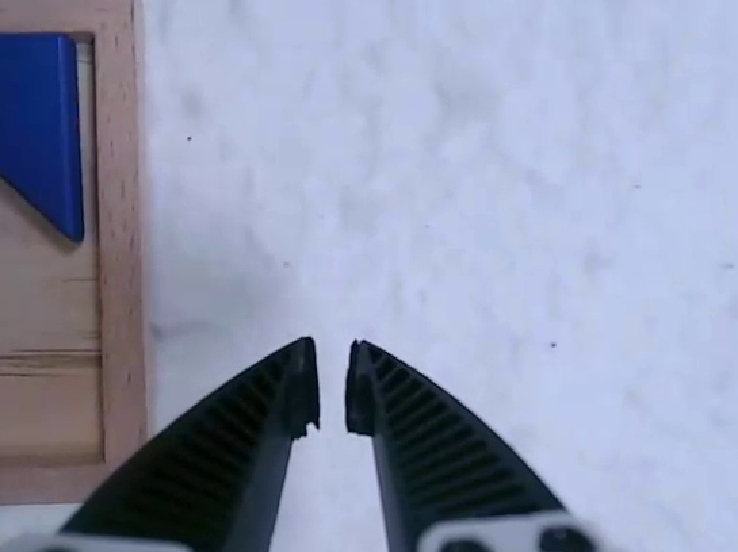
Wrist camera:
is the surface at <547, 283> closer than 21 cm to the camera yep
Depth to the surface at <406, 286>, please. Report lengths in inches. 6.0 in
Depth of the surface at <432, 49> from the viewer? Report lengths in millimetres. 152 mm
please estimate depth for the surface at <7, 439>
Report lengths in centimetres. 14.9 cm
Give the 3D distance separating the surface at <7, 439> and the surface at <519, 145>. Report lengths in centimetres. 14.6 cm
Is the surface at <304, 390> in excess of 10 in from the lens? nope
